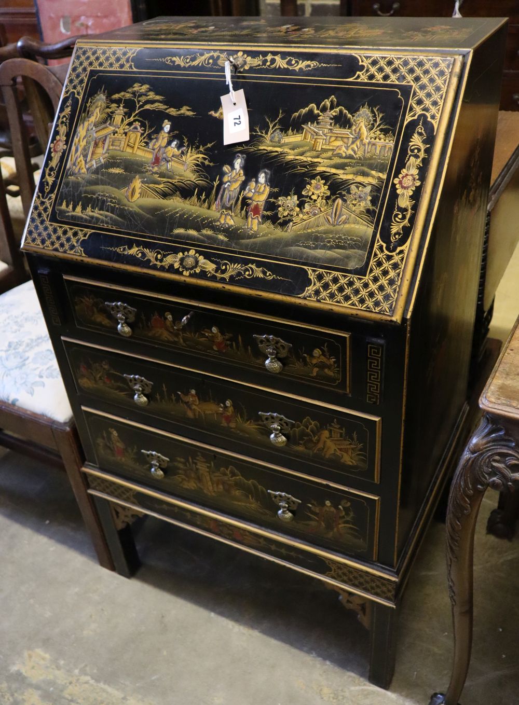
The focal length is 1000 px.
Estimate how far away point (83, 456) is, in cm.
174.5
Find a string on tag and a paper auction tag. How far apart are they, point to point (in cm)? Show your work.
String on tag: pixel (229, 82), depth ≈ 135.0 cm
Paper auction tag: pixel (235, 118), depth ≈ 134.7 cm
Difference in the image plane ≈ 4.9 cm
Depth difference = 135.0 - 134.7 = 0.3 cm
Total distance = √(difference in the image plane² + depth difference²) = √(4.9² + 0.3²) = 4.9 cm
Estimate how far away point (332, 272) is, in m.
1.266
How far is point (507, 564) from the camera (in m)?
1.829
